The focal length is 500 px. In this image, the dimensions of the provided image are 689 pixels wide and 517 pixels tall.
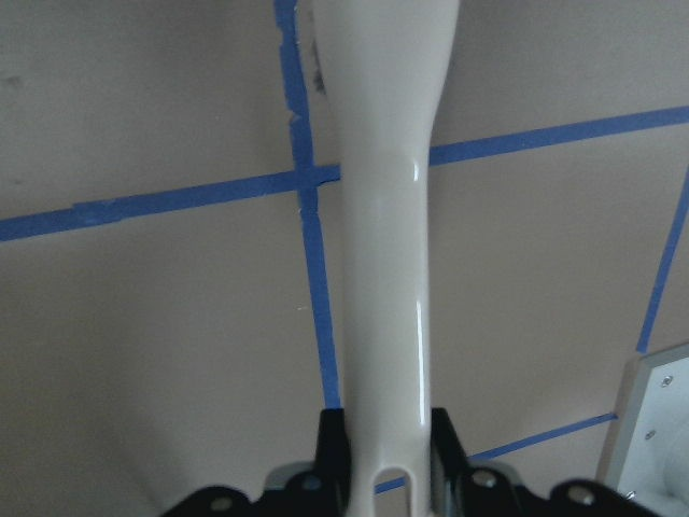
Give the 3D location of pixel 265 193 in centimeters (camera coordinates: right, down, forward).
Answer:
(-4.1, -2.9, 23.7)

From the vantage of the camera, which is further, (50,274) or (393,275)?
(50,274)

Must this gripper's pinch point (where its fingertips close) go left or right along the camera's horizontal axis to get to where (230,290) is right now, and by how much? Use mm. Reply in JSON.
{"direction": "left", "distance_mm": 72}

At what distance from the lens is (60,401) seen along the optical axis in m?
0.255

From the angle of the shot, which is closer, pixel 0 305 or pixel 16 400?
pixel 0 305

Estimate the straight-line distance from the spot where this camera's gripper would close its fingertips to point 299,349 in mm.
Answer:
131

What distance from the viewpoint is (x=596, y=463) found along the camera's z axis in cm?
43.9

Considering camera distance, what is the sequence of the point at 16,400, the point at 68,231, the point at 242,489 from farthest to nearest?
the point at 242,489 > the point at 16,400 > the point at 68,231

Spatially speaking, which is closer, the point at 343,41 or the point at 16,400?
the point at 343,41

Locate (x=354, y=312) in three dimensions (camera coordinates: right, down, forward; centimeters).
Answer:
(0.1, 1.5, 13.2)

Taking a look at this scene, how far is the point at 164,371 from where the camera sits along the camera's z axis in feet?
0.869

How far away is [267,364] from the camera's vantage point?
0.926 ft

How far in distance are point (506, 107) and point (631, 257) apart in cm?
15.4

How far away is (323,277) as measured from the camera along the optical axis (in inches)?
10.52

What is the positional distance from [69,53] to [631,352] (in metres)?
0.401

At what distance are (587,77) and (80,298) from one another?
0.906 feet

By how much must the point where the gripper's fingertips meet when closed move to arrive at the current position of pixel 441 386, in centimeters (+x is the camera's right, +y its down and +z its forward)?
(5.0, 2.8, 17.4)

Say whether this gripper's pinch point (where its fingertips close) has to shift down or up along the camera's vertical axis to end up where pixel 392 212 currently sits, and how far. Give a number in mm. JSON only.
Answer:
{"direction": "up", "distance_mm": 71}

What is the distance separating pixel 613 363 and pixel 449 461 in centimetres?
30.8

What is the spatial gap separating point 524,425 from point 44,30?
0.381 metres

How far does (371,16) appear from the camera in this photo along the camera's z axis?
0.381 ft

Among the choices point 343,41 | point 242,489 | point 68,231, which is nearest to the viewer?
point 343,41

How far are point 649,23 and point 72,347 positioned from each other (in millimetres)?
334

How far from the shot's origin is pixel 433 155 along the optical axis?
9.97 inches

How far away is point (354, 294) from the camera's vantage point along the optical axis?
0.132 metres

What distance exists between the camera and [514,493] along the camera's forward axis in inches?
4.23

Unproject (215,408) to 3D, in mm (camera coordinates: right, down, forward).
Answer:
(-78, 88, 286)
